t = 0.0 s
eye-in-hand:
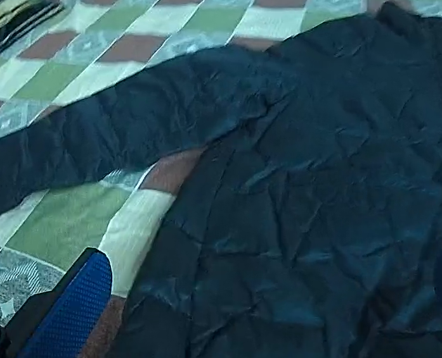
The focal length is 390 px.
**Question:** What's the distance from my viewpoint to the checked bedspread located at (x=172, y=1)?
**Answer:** The checked bedspread located at (x=172, y=1) sits about 703 mm away.

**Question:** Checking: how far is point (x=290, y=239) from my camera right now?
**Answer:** The depth is 272 mm.

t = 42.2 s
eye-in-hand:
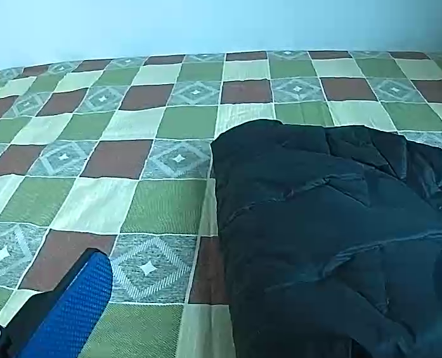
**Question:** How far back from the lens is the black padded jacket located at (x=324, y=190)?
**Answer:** It's 346 mm away.

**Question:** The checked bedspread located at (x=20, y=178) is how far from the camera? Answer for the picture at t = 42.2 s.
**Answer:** The camera is 575 mm from the checked bedspread located at (x=20, y=178).

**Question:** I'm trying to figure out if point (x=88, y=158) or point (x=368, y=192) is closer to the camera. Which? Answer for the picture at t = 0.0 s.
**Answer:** Should be point (x=368, y=192).

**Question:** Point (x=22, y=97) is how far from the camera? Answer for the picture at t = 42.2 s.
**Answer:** 847 mm.

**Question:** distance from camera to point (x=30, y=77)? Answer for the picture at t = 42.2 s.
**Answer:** That's 952 mm.

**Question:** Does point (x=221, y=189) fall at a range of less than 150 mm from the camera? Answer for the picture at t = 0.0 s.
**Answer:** nope

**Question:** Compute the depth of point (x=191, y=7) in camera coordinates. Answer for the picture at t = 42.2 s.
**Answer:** Point (x=191, y=7) sits about 909 mm away.

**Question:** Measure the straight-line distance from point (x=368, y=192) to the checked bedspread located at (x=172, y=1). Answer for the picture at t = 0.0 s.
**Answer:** ~583 mm

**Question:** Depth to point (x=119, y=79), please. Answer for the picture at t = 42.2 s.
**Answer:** 854 mm or so.

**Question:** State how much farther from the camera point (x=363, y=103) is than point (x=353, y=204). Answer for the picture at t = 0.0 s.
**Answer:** Approximately 94 mm.

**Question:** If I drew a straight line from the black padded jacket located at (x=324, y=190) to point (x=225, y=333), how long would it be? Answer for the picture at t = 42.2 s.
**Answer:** Just about 158 mm.

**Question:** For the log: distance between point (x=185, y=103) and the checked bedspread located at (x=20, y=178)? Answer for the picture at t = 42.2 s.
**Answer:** Somewhere around 333 mm.

